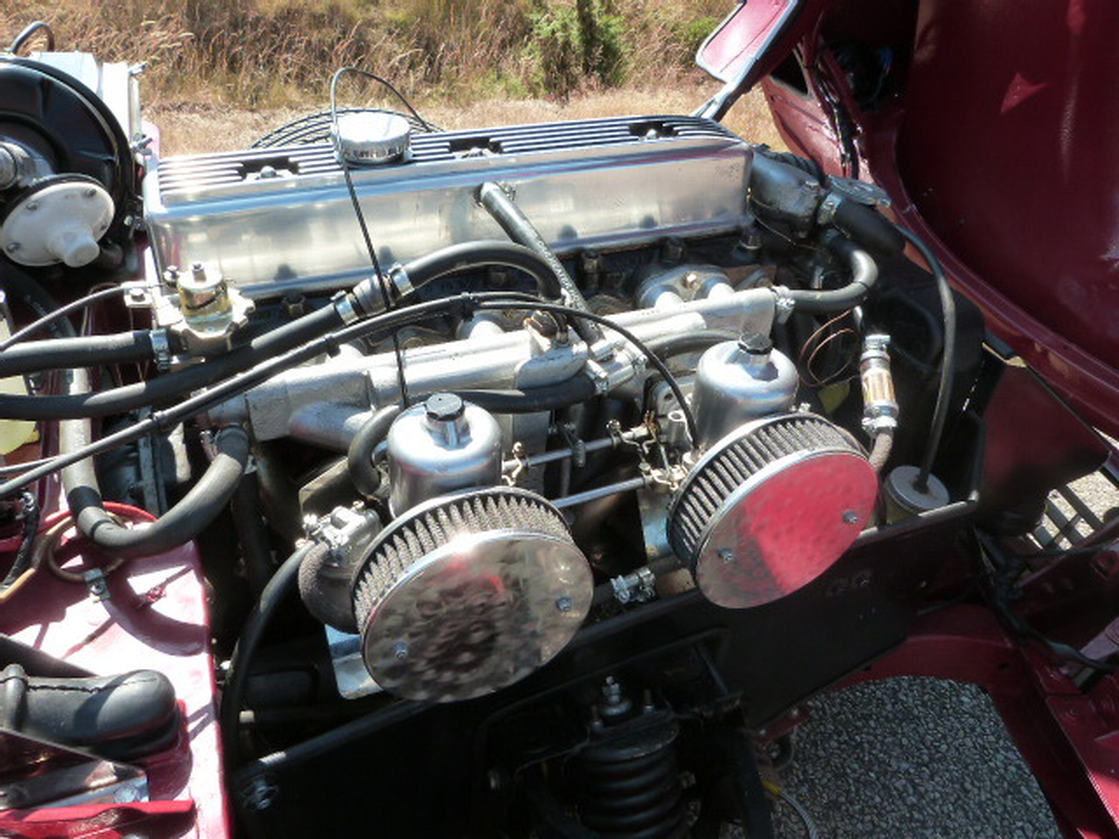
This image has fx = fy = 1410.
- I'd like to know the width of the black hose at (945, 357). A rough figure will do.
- 12 mm
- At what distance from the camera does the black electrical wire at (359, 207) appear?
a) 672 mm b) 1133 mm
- b) 1133 mm
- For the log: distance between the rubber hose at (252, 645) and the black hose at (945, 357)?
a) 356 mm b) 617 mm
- b) 617 mm
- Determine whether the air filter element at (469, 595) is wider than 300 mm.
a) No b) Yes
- a) No
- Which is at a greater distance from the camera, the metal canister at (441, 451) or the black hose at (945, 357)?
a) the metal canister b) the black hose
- b) the black hose
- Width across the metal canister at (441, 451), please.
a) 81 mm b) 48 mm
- a) 81 mm
